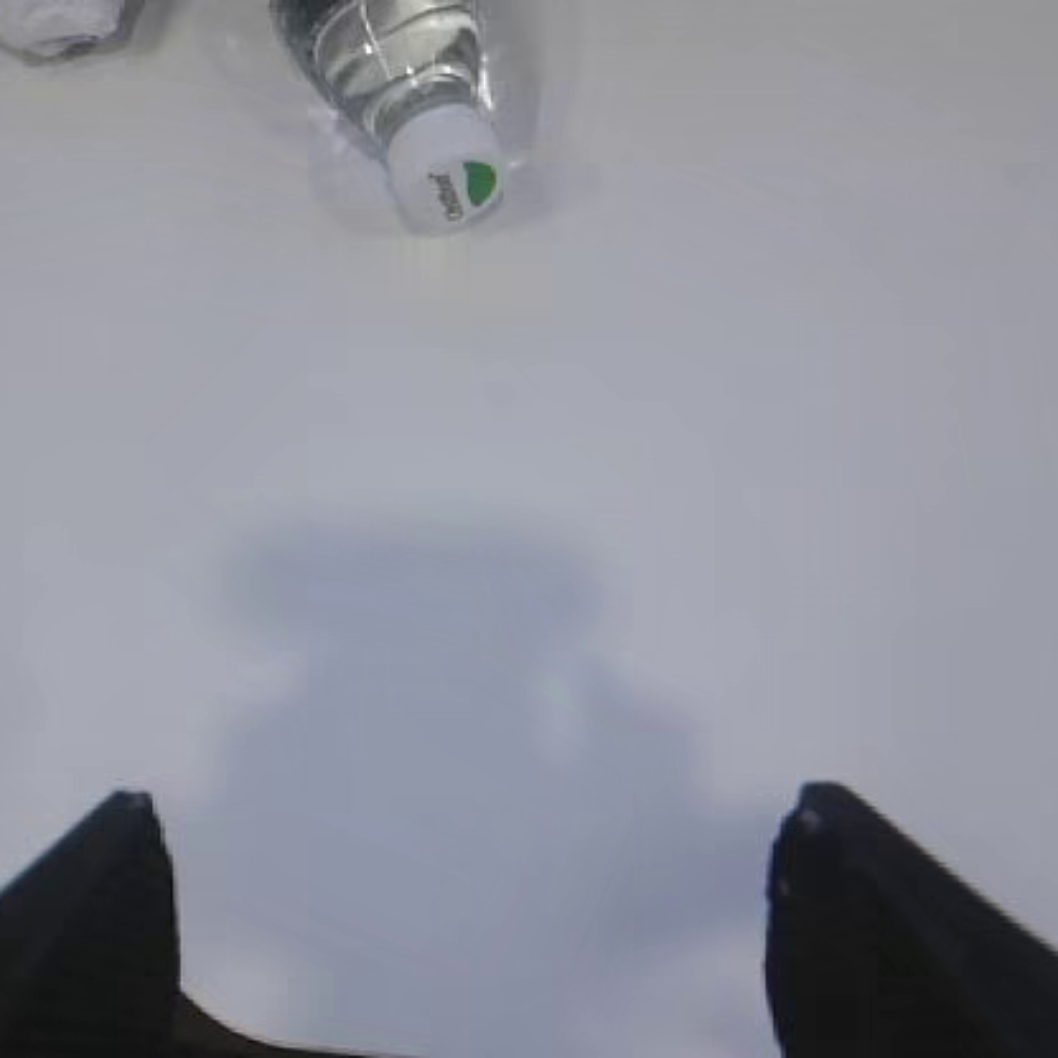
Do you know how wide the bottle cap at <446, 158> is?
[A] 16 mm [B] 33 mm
B

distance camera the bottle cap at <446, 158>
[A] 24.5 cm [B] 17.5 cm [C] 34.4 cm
C

